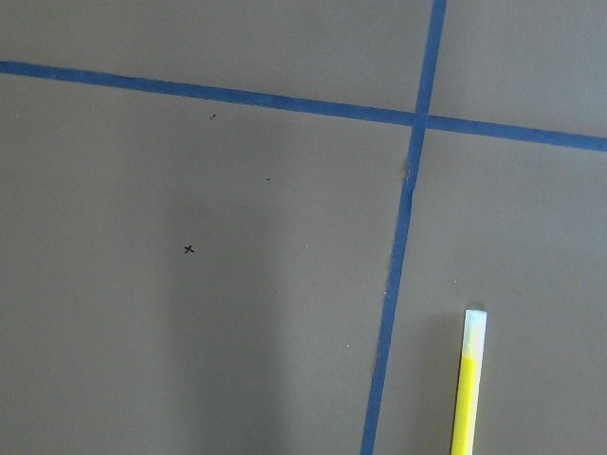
- true distance the point at (469, 122) to the point at (371, 436) (inches): 10.3
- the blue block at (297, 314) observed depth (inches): not in view
- table pixel: (142, 360)
- 3D dist the point at (227, 69) to the point at (425, 229) (inches): 7.8
